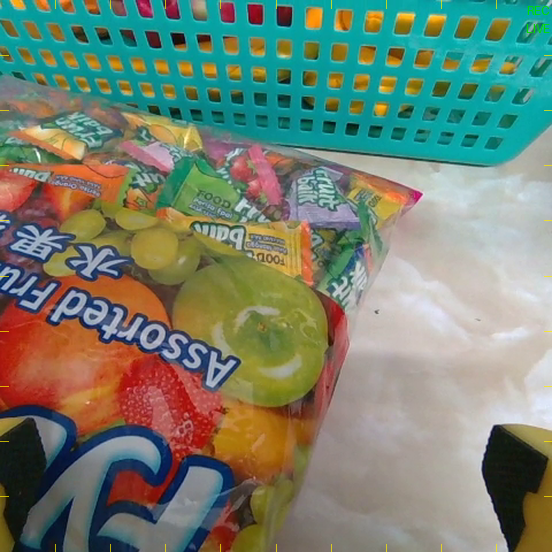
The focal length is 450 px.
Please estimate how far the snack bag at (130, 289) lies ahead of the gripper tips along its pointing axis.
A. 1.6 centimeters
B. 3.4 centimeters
B
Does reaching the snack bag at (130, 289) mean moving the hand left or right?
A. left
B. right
A
